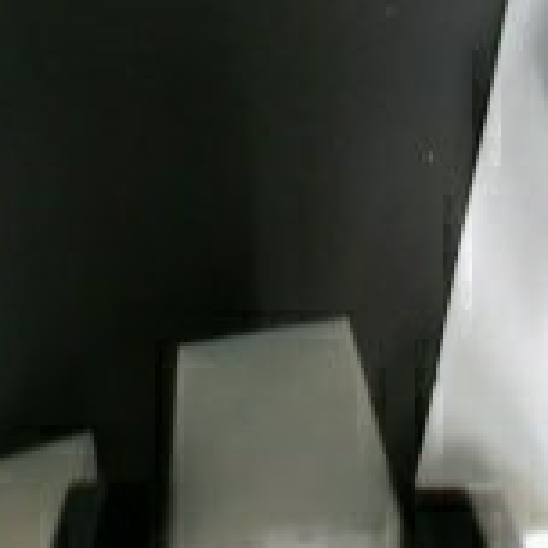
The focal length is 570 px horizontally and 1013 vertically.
- How far from the spot at (506, 326) is the spot at (380, 409)?
Options: 3.0 cm | 5.2 cm | 15.2 cm | 8.9 cm
- 3.0 cm
- What's the depth to the spot at (27, 369)?
Options: 7.9 cm | 12.2 cm
- 12.2 cm
- How far into the scene is the spot at (109, 365), counting from the camera?
Options: 5.7 cm | 27.3 cm | 12.4 cm | 59.8 cm
- 12.4 cm
- Tell me the distance from the viewpoint to the spot at (506, 326).
Options: 6.4 cm | 13.4 cm
- 13.4 cm
- What is the distance between the camera and the spot at (380, 409)?
Options: 7.8 cm | 40.0 cm | 23.2 cm | 13.4 cm
- 13.4 cm
- What's the range from the camera to the spot at (430, 293)?
Options: 13.0 cm | 8.2 cm
- 13.0 cm
- Estimate the distance between the camera and the spot at (34, 73).
Options: 6.3 cm | 19.4 cm | 11.1 cm | 34.0 cm
- 11.1 cm
